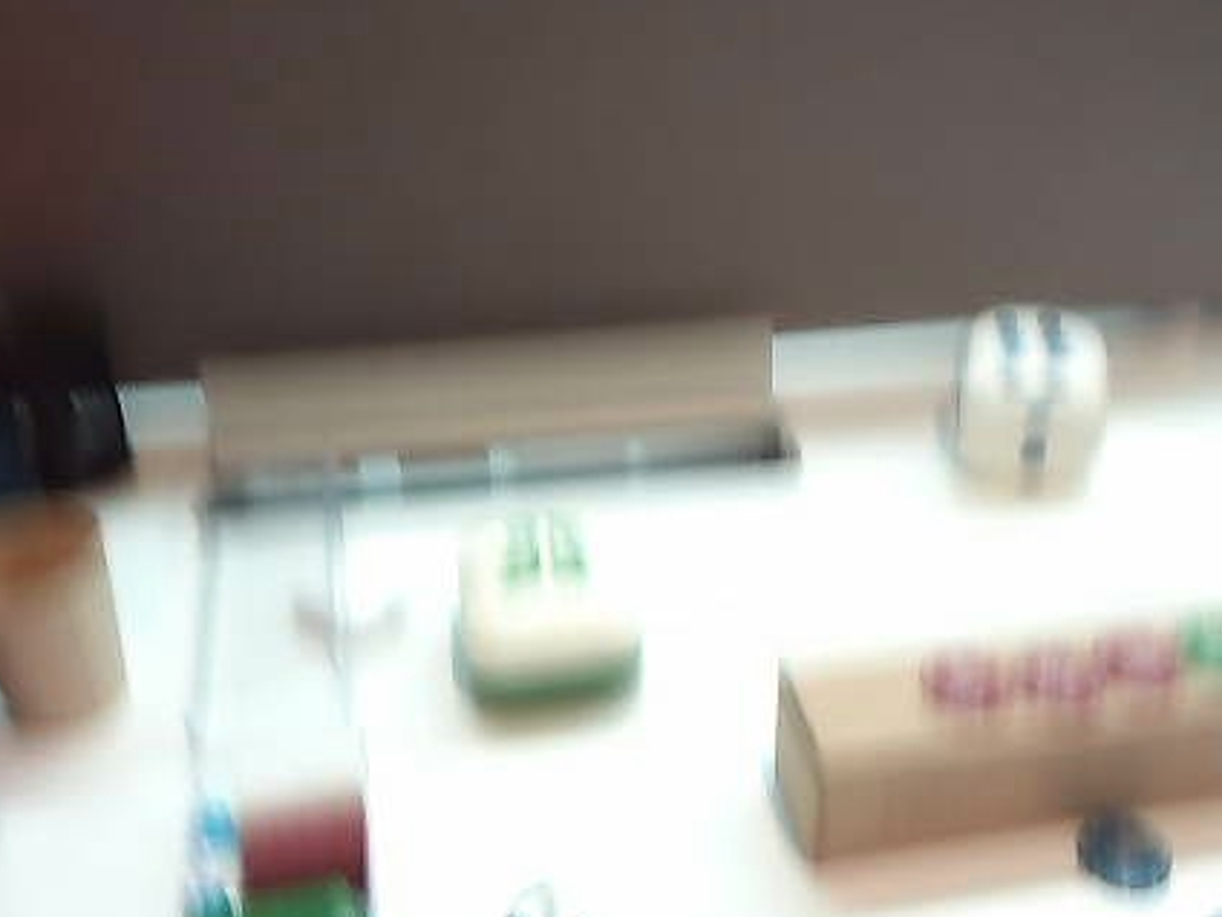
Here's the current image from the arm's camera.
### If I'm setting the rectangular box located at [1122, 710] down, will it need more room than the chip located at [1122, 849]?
Yes

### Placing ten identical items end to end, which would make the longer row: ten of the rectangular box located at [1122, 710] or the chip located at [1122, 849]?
The rectangular box

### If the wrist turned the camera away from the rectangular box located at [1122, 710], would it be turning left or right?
Left

